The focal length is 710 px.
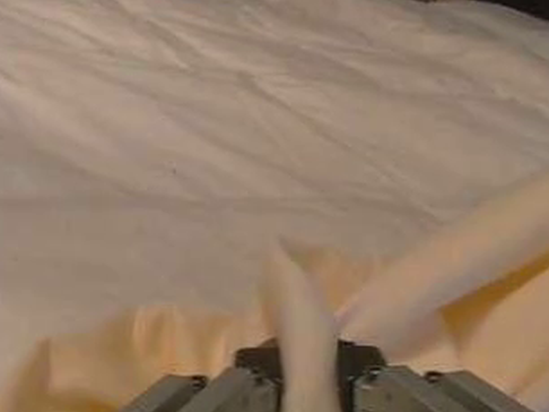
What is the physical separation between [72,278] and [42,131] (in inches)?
8.04

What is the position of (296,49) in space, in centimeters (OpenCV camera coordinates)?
(3.6, -24.9, 111.9)

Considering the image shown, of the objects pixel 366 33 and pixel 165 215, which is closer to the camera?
pixel 165 215

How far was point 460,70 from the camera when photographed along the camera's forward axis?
4.047 ft

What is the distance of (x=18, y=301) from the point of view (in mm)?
313

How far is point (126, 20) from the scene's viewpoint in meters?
0.914

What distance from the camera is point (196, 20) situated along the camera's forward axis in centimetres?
109.3

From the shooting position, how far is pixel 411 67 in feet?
3.732

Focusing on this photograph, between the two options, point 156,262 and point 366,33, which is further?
point 366,33

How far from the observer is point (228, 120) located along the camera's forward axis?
2.071 ft

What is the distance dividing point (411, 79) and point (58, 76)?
600mm

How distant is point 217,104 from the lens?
655 mm

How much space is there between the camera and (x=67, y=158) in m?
0.491

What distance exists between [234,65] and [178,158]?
0.353 meters

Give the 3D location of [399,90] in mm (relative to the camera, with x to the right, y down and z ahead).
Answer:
(174, -161, 986)

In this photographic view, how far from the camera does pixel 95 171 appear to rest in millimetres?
489

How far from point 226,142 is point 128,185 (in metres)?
0.132

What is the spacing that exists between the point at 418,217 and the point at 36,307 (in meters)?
0.347

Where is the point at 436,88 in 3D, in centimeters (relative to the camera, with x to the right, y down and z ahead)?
(23.8, -17.3, 104.0)

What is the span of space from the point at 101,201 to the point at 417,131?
1.531 feet
